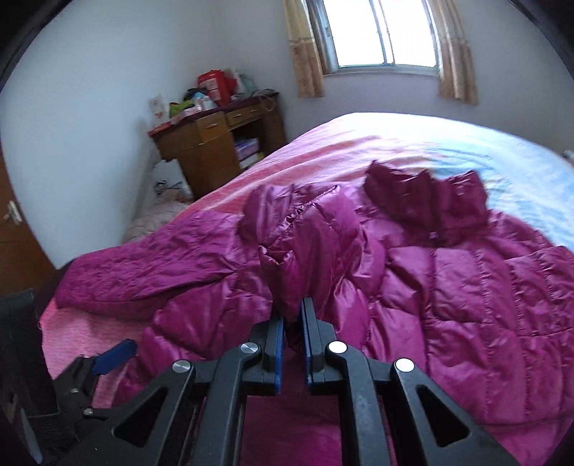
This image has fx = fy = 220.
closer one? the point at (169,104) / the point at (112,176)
The point at (112,176).
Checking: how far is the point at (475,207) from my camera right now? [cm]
I'd say 16.4 centimeters.
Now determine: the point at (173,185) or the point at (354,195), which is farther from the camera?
The point at (173,185) is the more distant one.
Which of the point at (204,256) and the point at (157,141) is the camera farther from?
The point at (157,141) is farther.
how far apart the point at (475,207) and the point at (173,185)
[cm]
It comes to 170.2 centimeters.
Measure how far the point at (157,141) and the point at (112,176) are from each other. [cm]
Best guess: 49.2 centimeters.
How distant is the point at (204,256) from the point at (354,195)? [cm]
They're about 18.5 centimeters apart.
